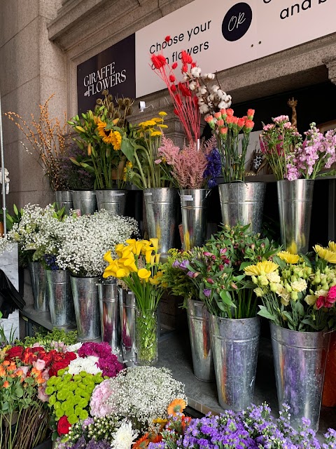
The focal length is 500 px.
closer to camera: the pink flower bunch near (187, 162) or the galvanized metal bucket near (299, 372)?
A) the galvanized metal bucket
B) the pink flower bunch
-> A) the galvanized metal bucket
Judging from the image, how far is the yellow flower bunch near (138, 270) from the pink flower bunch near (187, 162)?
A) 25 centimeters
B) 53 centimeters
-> B) 53 centimeters
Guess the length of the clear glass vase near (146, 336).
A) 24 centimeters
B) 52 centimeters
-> A) 24 centimeters
